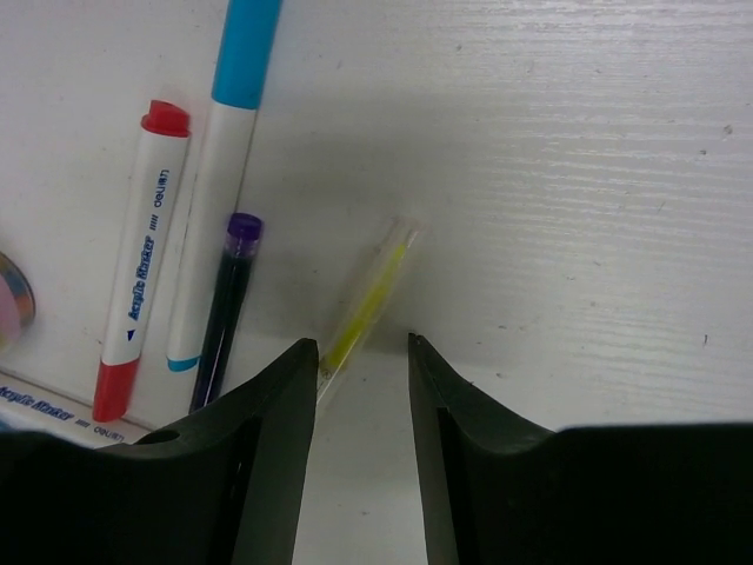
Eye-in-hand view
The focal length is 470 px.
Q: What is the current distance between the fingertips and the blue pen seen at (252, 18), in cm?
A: 9.6
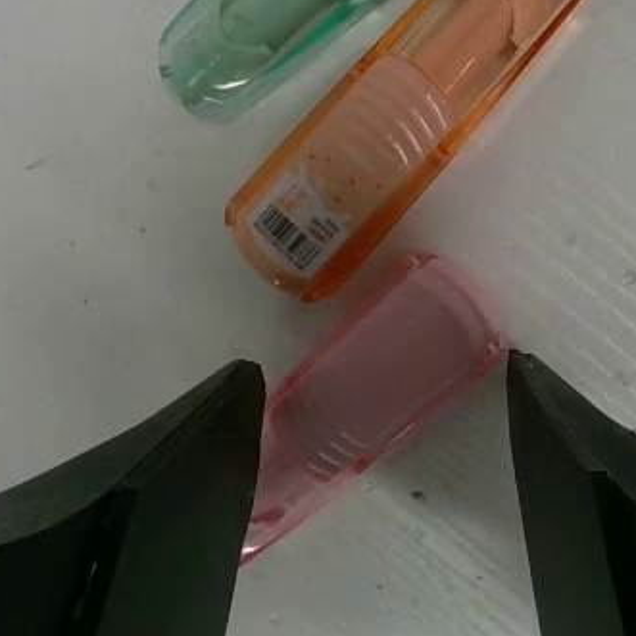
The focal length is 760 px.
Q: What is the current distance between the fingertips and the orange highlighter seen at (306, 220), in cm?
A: 3.4
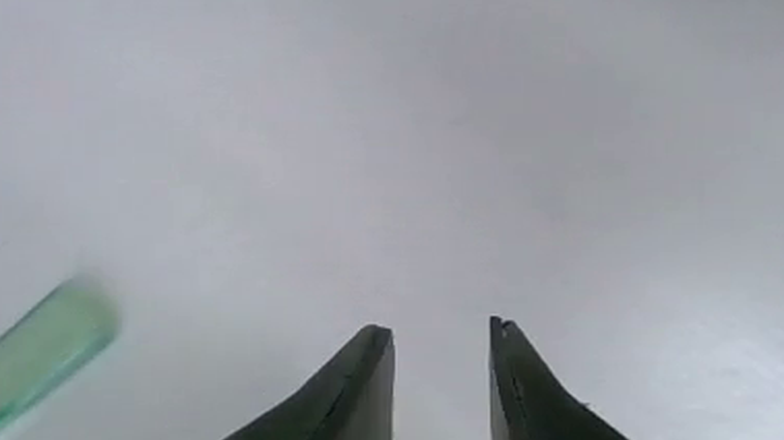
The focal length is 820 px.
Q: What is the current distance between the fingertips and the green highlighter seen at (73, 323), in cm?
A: 18.9
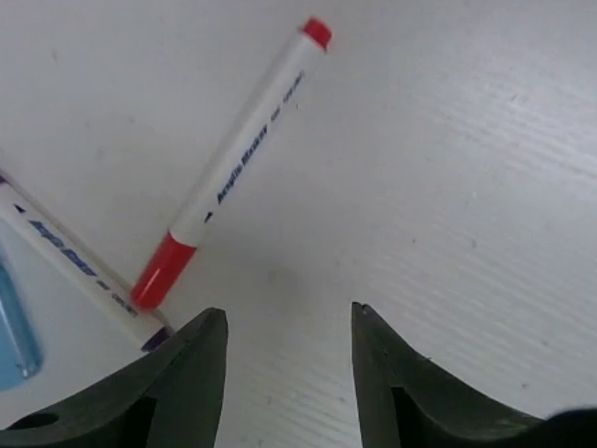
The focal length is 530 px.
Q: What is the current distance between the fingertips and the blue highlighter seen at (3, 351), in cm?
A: 13.0
